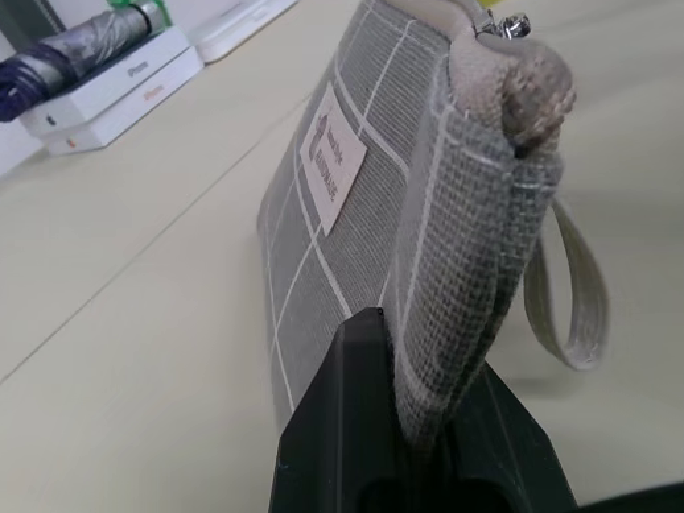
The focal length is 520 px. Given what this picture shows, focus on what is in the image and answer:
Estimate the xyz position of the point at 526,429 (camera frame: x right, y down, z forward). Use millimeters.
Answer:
(22, 21, 61)

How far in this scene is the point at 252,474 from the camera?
14.8 centimetres

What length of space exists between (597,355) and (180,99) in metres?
0.494

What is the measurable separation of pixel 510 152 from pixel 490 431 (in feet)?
0.105

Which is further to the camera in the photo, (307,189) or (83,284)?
(83,284)

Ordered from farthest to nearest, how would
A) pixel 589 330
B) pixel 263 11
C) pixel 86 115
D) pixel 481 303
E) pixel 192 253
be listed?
1. pixel 263 11
2. pixel 86 115
3. pixel 192 253
4. pixel 589 330
5. pixel 481 303

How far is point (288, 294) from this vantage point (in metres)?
0.167

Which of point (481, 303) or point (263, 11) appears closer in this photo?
point (481, 303)

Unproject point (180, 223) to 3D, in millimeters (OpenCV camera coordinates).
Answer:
(-95, -19, 308)

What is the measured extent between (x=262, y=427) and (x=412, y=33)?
11.8 centimetres

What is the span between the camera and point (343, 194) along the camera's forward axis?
0.454 feet

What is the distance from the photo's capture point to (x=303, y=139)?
0.606 ft

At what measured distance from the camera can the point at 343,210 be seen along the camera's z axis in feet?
0.449

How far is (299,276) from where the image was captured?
0.160 metres

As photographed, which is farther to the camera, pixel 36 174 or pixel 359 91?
pixel 36 174

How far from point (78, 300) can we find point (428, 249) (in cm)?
26.9

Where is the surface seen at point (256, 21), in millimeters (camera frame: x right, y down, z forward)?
(-101, -279, 633)

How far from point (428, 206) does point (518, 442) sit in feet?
0.097

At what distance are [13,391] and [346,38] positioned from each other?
21.1 centimetres

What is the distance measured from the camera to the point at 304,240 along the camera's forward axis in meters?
0.162

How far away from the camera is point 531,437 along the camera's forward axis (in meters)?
0.061

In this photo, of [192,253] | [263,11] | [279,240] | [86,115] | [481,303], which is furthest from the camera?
[263,11]

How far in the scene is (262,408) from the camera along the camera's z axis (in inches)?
6.56
